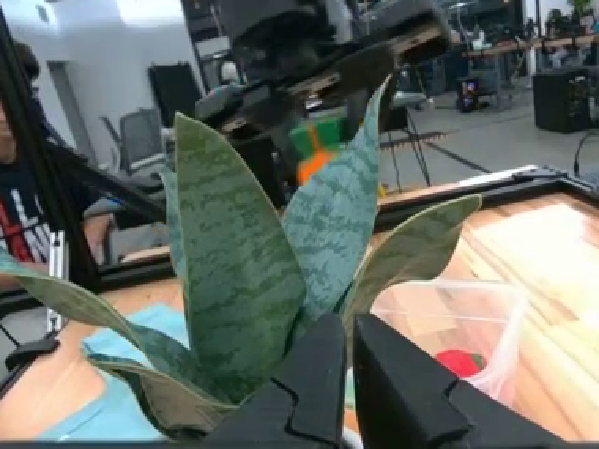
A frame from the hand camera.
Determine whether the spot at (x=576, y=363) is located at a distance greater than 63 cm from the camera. no
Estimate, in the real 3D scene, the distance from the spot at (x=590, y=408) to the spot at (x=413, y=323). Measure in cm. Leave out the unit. 13.2
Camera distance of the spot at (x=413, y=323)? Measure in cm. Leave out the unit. 40.1
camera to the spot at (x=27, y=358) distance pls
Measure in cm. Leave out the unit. 61.4
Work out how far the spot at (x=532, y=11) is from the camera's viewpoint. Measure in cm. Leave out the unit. 432.5
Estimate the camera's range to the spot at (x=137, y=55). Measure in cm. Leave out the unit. 437.7
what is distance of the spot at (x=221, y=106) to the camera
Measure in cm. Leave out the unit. 38.1
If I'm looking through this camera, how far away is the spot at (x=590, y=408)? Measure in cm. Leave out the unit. 33.3
